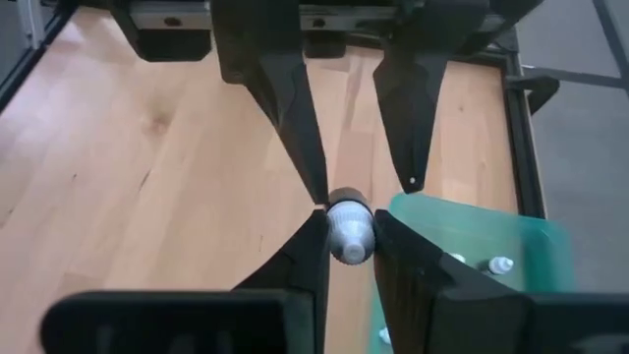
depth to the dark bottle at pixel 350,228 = 96mm
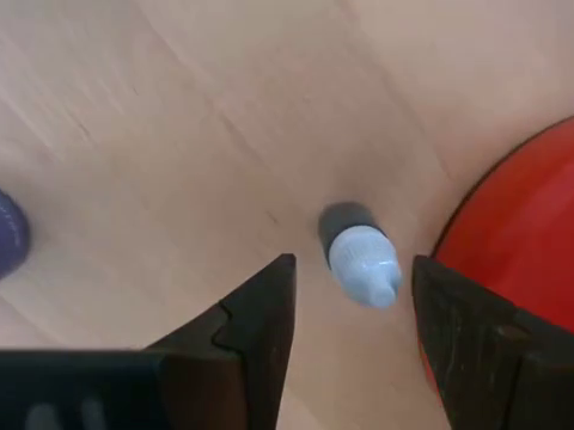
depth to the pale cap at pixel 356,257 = 96mm
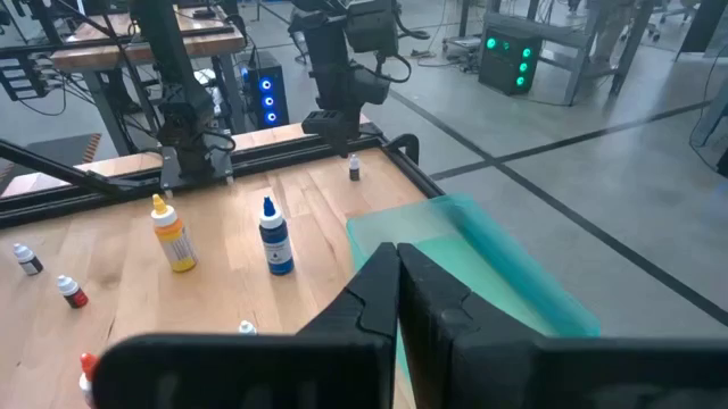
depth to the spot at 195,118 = 611mm
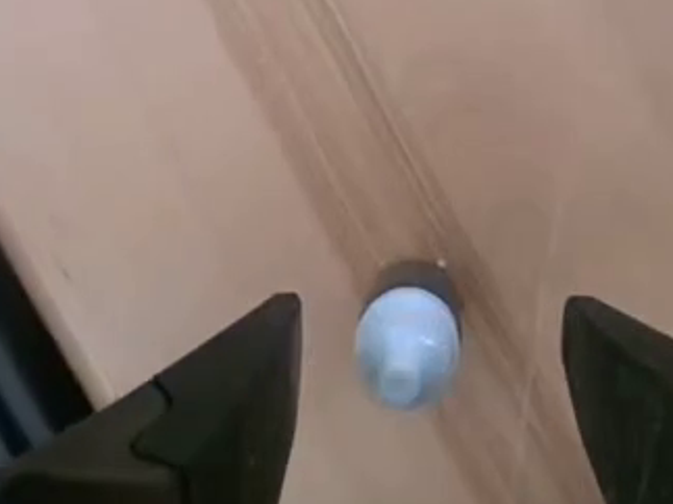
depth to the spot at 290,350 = 90mm
